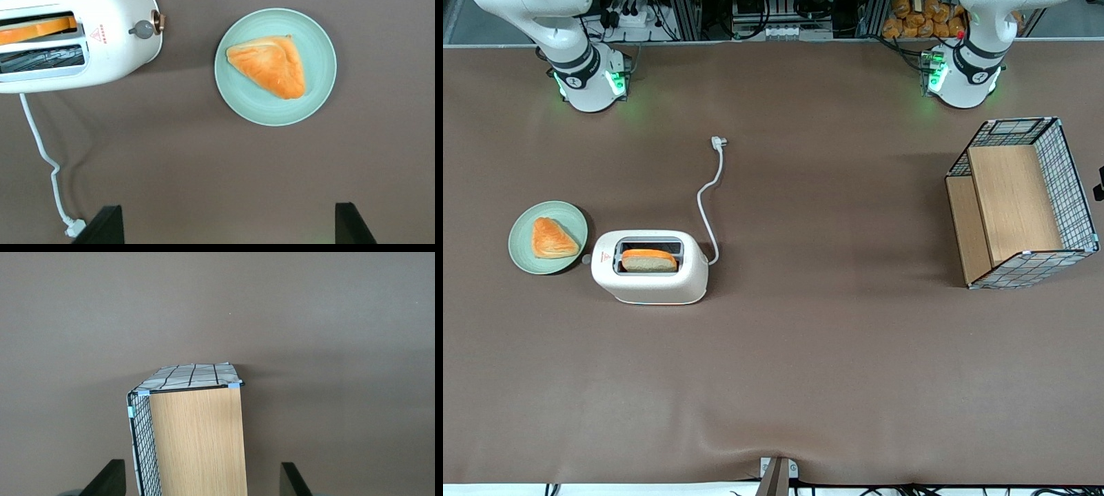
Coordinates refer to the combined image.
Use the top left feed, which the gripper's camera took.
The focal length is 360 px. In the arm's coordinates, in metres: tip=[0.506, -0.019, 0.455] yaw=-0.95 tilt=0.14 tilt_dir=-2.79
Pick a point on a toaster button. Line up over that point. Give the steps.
Toaster button: at (143, 28)
Spot straight below the gripper: (259, 39)
Gap right in the picture ~ -0.144 m
Gap up in the picture ~ 0.036 m
Picture right, in the arm's axes = (cos(yaw), sin(yaw)) = (cos(-0.95), sin(-0.95)) = (0.582, -0.813)
Picture up, in the arm's axes = (-sin(yaw), cos(yaw)) = (0.813, 0.582)
Move = gap right * picture right + gap up * picture up = -0.144 * (0.582, -0.813) + 0.036 * (0.813, 0.582) = (-0.055, 0.138) m
Target = tip + move = (0.506, -0.019) + (-0.055, 0.138) = (0.451, 0.119) m
Distance to move = sqrt((-0.055)**2 + 0.138**2) = 0.149 m
Lined up before the move (within 0.02 m)? 0.149 >= 0.02, so no
